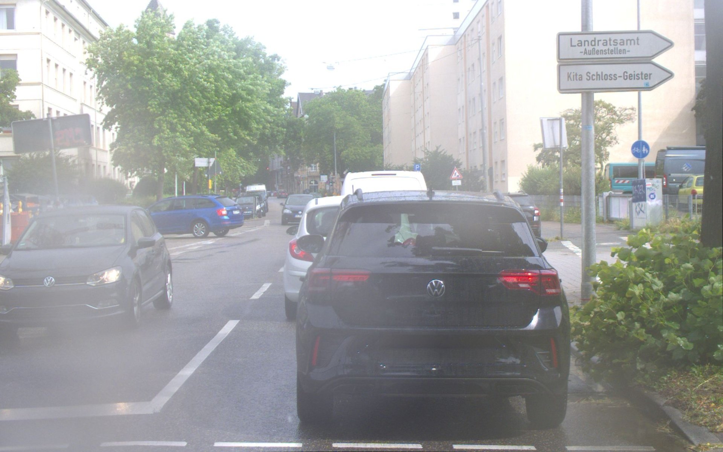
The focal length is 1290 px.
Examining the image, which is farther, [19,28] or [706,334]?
[19,28]

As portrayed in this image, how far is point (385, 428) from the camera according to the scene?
7967 mm

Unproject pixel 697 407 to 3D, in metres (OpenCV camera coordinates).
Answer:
(2.25, 1.23, 8.58)

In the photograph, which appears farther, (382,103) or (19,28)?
(19,28)

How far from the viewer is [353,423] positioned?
795cm

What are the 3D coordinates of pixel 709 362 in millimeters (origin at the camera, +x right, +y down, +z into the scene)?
(2547, 1021, 9374)

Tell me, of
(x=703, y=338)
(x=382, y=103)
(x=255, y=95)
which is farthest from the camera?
(x=255, y=95)

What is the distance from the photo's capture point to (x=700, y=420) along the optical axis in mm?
8309

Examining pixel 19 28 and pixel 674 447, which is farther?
pixel 19 28

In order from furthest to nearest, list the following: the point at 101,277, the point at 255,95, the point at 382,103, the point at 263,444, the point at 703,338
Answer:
the point at 255,95 → the point at 382,103 → the point at 101,277 → the point at 703,338 → the point at 263,444

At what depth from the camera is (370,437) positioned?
25.8 feet

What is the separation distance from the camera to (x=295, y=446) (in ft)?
25.9

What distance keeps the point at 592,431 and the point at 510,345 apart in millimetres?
731

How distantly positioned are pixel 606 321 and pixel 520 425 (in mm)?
2305

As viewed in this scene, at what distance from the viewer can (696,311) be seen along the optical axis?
977 cm

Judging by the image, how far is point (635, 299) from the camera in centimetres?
983

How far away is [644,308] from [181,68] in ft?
191

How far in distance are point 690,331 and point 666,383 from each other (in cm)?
47

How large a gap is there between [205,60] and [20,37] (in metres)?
18.5

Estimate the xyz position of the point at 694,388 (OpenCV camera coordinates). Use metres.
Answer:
(2.38, 1.18, 9.15)

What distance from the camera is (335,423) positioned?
7948 millimetres

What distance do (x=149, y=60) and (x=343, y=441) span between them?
189 ft

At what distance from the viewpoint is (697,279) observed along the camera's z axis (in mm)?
9734
